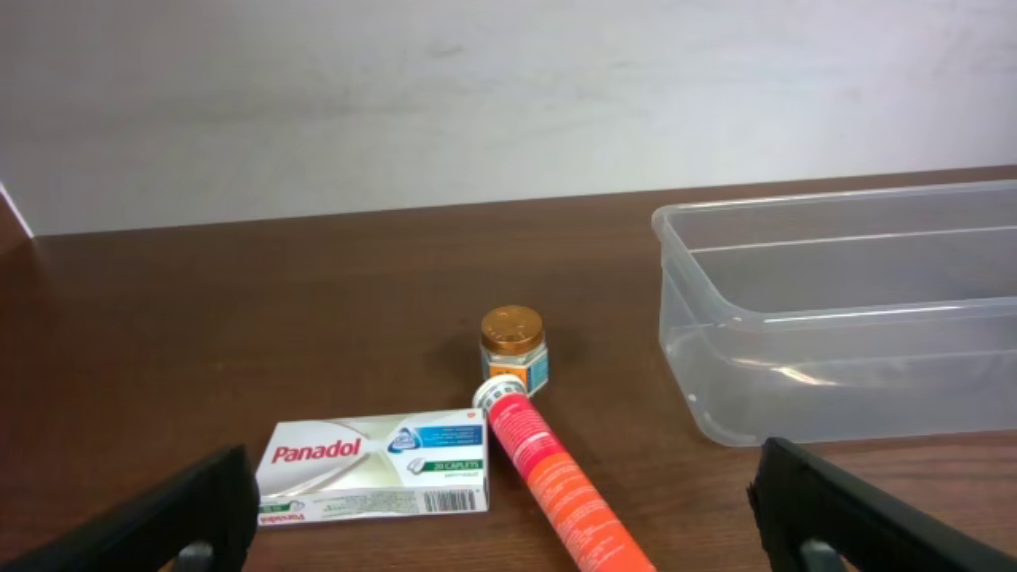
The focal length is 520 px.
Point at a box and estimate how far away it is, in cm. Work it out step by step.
Position in the image: (386, 466)
Opposite edges: (369, 417), (375, 515)
Size in the image = sqrt((375 - 369)**2 + (515 - 417)**2) = 98 px
True size ~ 5.3 cm
Depth = focal length * true size / size in the image = 520 * 5.3 / 98 = 28.1 cm
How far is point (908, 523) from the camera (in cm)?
6.3
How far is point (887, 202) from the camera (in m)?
0.342
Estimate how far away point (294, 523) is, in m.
0.270
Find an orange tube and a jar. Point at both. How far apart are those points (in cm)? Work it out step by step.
Orange tube: at (552, 485), depth ~ 25.1 cm
Jar: at (514, 348), depth ~ 31.7 cm
Difference in the image plane ~ 6.2 cm
Depth difference = 31.7 - 25.1 = 6.6 cm
Distance = sqrt(difference in the image plane**2 + depth difference**2) = sqrt(6.2**2 + 6.6**2) = 9.1 cm
